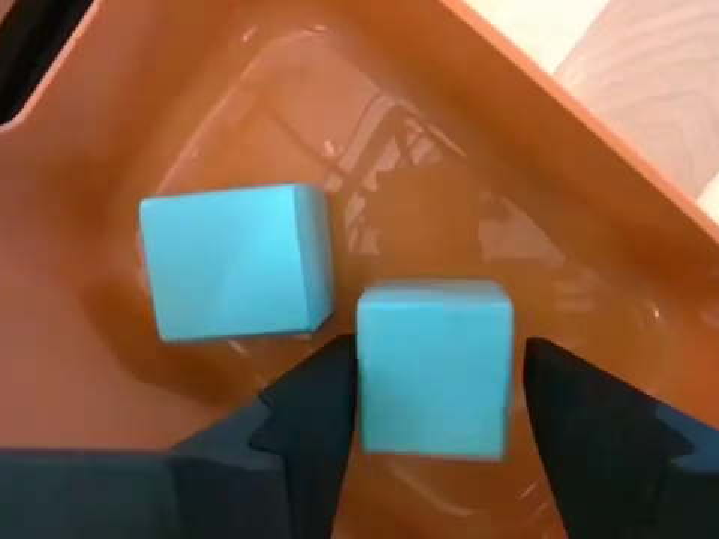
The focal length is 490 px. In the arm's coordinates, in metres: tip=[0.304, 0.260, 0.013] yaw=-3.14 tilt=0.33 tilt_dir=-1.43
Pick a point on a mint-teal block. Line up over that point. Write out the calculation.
Mint-teal block: pixel (433, 367)
Spot straight below the gripper: (444, 358)
Error right in the image ≈ -0.003 m
Error up in the image ≈ 0.001 m
Image right, in the arm's axes = (cos(yaw), sin(yaw)) = (cos(-3.14), sin(-3.14)) = (-1.000, -0.002)
Image up, in the arm's axes = (-sin(yaw), cos(yaw)) = (0.002, -1.000)
Move = error right × image right + error up × image up = -0.003 × (-1.000, -0.002) + 0.001 × (0.002, -1.000) = (0.003, -0.001) m
Target = tip + move = (0.304, 0.260) + (0.003, -0.001) = (0.307, 0.259) m
Distance to move = √(0.003² + (-0.001)²) = 0.003 m
Already lined up (within 0.02 m)? 0.003 < 0.02, so yes
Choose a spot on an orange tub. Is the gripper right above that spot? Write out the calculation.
Orange tub: pixel (96, 135)
Spot straight below the gripper: (444, 358)
Error right in the image ≈ -0.080 m
Error up in the image ≈ 0.051 m
Image right, in the arm's axes = (cos(yaw), sin(yaw)) = (cos(-3.14), sin(-3.14)) = (-1.000, -0.002)
Image up, in the arm's axes = (-sin(yaw), cos(yaw)) = (0.002, -1.000)
Move = error right × image right + error up × image up = -0.080 × (-1.000, -0.002) + 0.051 × (0.002, -1.000) = (0.080, -0.051) m
Target = tip + move = (0.304, 0.260) + (0.080, -0.051) = (0.384, 0.209) m
Distance to move = √(0.080² + (-0.051)²) = 0.095 m
Lined up (within 0.02 m)? 0.095 ≥ 0.02, so no
